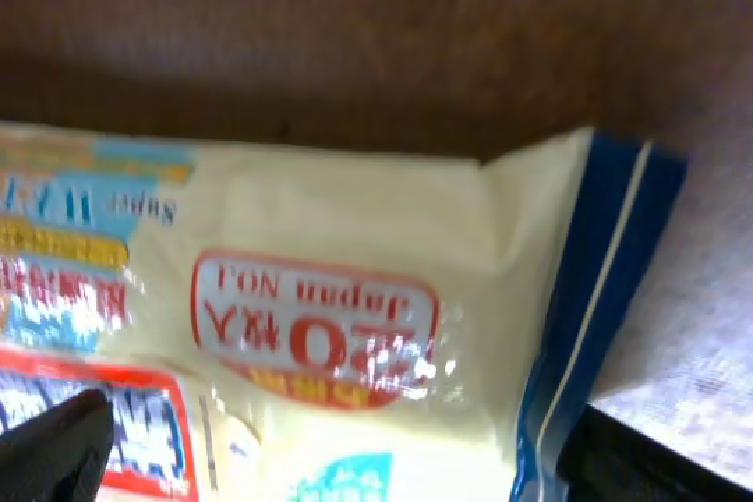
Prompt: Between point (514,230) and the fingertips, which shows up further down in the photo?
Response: the fingertips

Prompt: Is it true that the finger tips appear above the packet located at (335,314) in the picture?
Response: no

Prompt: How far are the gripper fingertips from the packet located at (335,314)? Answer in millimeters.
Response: about 33 mm

